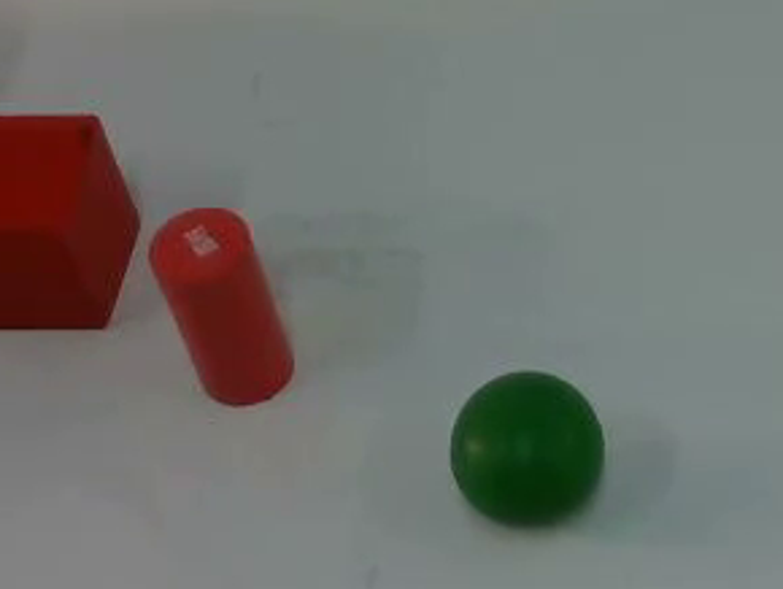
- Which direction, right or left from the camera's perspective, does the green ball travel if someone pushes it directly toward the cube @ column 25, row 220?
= left
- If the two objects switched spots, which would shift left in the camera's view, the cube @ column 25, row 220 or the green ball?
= the green ball
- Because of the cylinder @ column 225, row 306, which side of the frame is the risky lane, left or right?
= left
